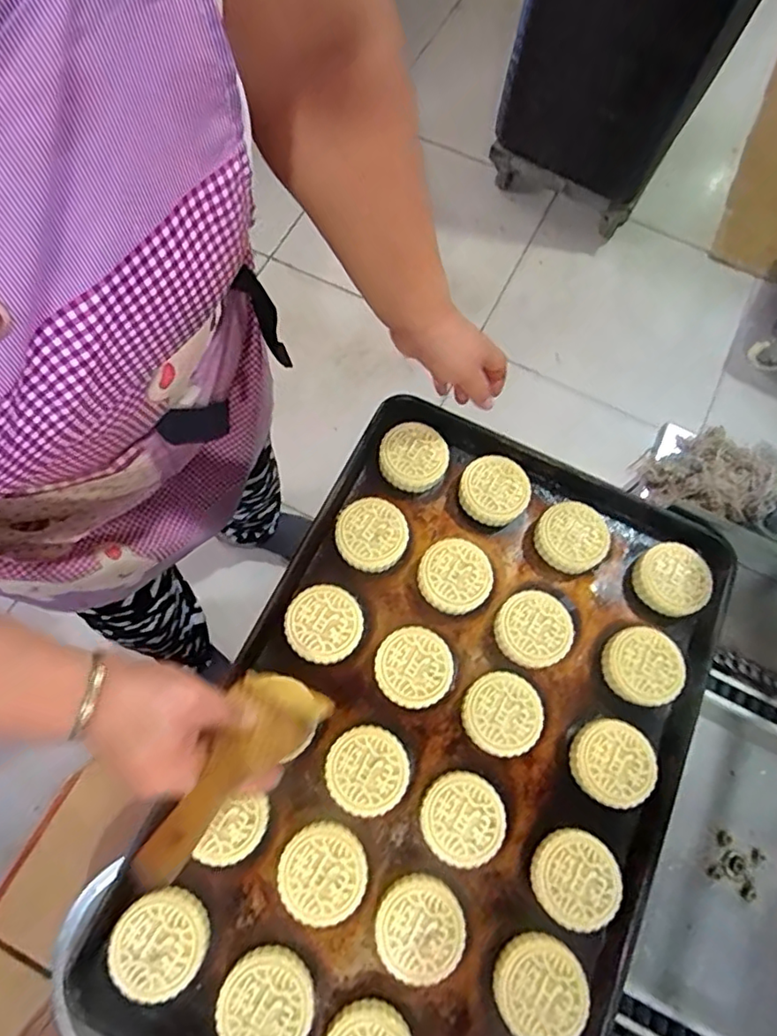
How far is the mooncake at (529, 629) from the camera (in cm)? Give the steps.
Endpoints: (493, 631), (575, 631)
Physical size ≈ 8.0 cm
Size in pixels = 575 - 493 = 82 px
Focal length ≈ 590 px
Depth = focal length · physical size / size in pixels = 590 · 8.0 / 82 = 57.6 cm
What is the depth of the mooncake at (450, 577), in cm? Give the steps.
Endpoints: (454, 537), (454, 616)
Physical size ≈ 7.7 cm
Size in pixels = 616 - 537 = 79 px
Depth = focal length · physical size / size in pixels = 590 · 7.7 / 79 = 57.5 cm
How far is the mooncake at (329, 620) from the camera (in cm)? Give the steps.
Endpoints: (325, 584), (325, 666)
Physical size ≈ 7.7 cm
Size in pixels = 666 - 584 = 82 px
Depth = focal length · physical size / size in pixels = 590 · 7.7 / 82 = 55.4 cm
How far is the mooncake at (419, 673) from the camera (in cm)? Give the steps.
Endpoints: (414, 626), (414, 710)
Physical size ≈ 7.9 cm
Size in pixels = 710 - 626 = 84 px
Depth = focal length · physical size / size in pixels = 590 · 7.9 / 84 = 55.5 cm
